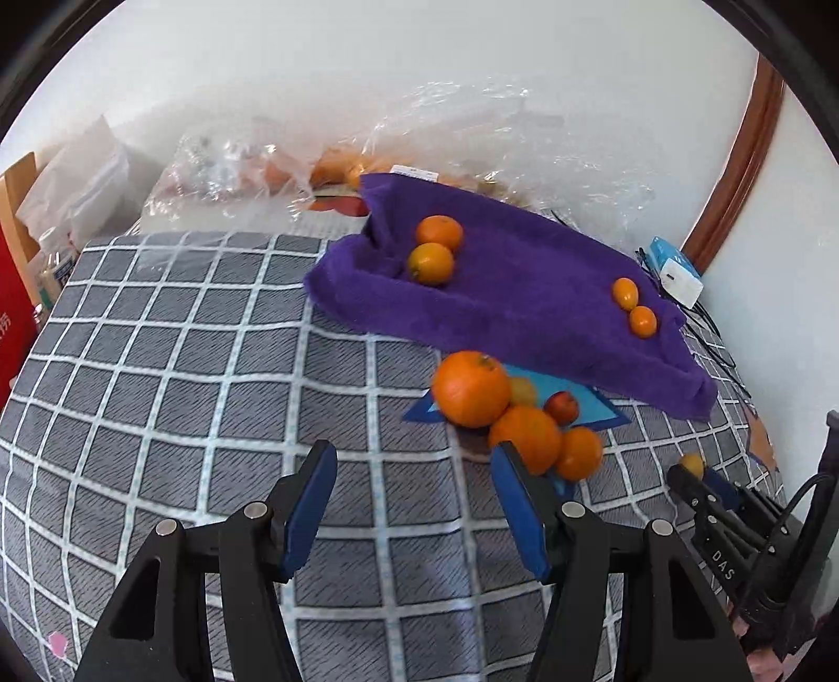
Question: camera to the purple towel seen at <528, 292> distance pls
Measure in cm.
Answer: 27.0cm

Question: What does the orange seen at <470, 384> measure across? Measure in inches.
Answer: 1.6in

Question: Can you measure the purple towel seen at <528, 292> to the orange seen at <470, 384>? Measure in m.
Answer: 0.155m

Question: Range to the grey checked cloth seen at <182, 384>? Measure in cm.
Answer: 14.9cm

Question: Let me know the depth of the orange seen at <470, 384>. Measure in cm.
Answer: 15.6cm

